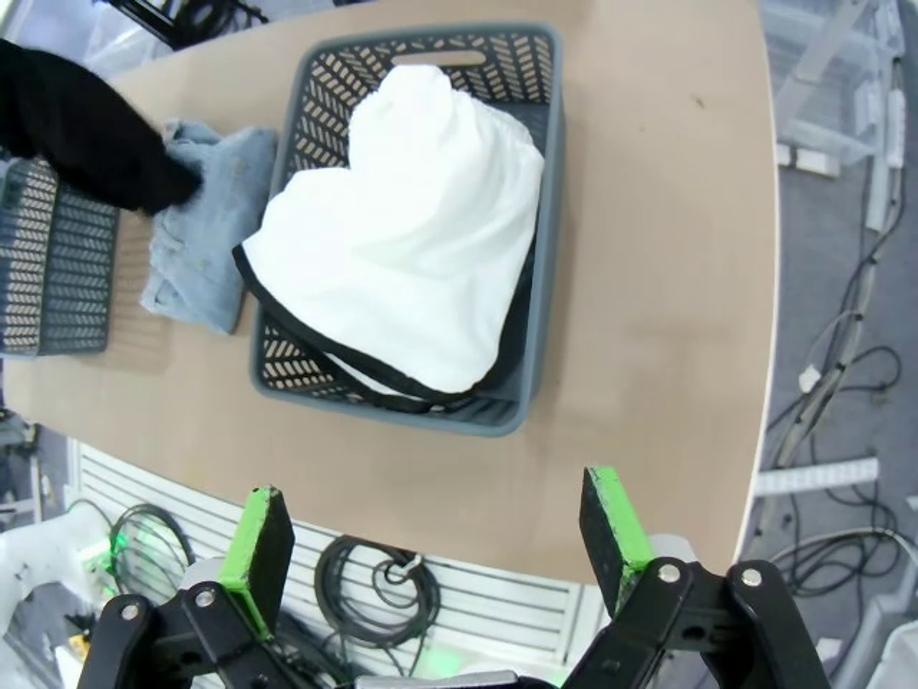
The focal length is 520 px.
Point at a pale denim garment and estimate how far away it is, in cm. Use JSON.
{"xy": [195, 283], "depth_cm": 51.5}
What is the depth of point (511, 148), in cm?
35.6
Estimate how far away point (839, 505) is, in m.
1.103
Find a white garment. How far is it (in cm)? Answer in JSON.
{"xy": [393, 254], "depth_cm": 33.3}
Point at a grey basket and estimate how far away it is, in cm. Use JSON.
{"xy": [518, 78], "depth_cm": 40.8}
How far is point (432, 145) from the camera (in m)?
0.329
